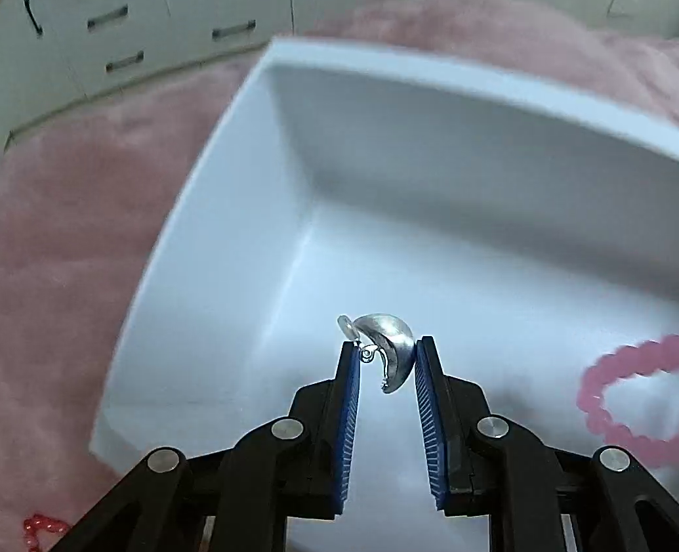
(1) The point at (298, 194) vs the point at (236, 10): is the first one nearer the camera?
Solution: yes
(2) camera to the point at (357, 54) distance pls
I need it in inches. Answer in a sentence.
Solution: The point at (357, 54) lies at roughly 5.2 inches from the camera.
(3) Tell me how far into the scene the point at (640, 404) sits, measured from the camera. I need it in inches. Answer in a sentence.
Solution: The point at (640, 404) has a depth from the camera of 6.3 inches.
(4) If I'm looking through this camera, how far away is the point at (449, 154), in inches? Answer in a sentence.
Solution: Along the camera's viewing axis, the point at (449, 154) is 6.2 inches out.
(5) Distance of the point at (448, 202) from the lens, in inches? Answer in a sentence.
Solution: Relative to the camera, the point at (448, 202) sits at a depth of 7.6 inches.
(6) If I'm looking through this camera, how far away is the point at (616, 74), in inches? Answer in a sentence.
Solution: Looking through the camera, the point at (616, 74) is about 8.2 inches away.
